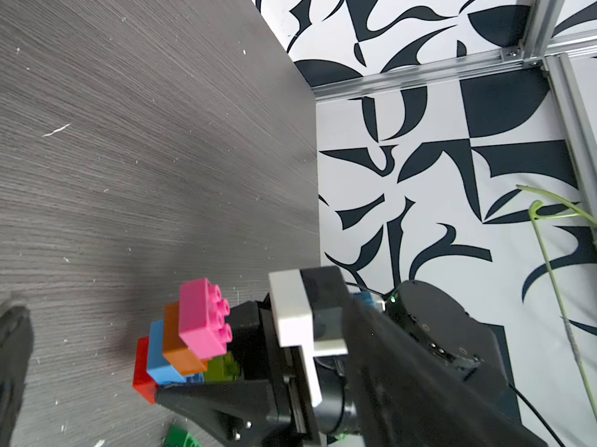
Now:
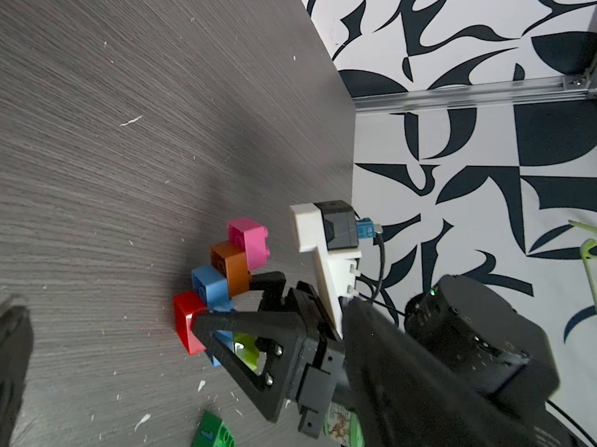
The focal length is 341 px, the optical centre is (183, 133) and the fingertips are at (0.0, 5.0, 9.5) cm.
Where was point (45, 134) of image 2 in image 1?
out of view
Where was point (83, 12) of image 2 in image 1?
out of view
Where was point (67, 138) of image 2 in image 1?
out of view
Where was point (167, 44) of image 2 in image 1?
[96, 47]
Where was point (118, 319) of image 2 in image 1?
[57, 344]
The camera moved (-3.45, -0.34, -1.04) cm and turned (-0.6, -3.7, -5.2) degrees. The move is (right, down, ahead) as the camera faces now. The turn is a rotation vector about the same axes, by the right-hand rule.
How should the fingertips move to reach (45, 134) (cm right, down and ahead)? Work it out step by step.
Same point in image 1: out of view, so can't triangulate
Estimated depth ≈ 20.7 cm
Right of the camera = (x − centre x) × depth / focal length = (45 − 183) × 20.7 / 341 = -8.4 cm
Down from the camera = (y − centre y) × depth / focal length = (134 − 133) × 20.7 / 341 = 0.1 cm
Offset = (right, down, depth) − fingertips = (-8.4, 0.1, 20.7) − (0.0, 5.0, 9.5) = (-8.4, -4.9, 11.2) cm
Between the fingers? no
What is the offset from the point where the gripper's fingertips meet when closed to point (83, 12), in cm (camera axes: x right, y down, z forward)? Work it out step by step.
Same point in image 1: out of view, so can't triangulate
Estimated depth ≈ 23.3 cm
Right of the camera ≈ -6.9 cm
Down from the camera ≈ -7.7 cm
Offset = (right, down, depth) − fingertips = (-6.9, -7.7, 23.3) − (0.0, 5.0, 9.5) = (-6.9, -12.7, 13.8) cm
Between the fingers? no
